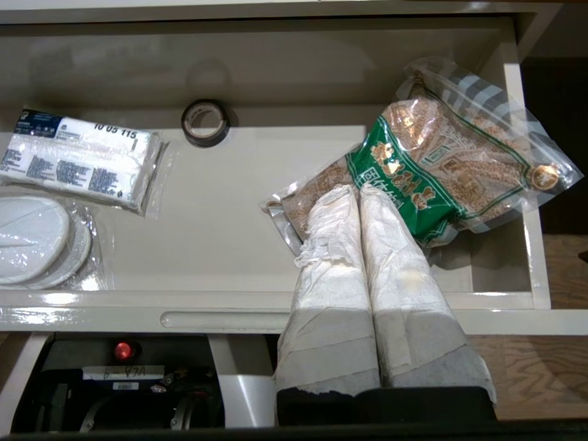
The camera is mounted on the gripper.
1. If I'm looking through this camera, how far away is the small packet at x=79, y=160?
51.6 cm
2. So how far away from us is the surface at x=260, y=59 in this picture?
44.1 cm
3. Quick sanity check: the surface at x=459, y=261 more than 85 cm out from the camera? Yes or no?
no
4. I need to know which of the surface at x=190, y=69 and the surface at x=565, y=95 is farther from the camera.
the surface at x=565, y=95
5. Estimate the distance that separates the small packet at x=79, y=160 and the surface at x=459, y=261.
49.1 cm
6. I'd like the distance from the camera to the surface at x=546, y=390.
77.6 cm
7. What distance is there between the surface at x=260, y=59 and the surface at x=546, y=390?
84.5 cm
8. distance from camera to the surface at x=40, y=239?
48.9 cm
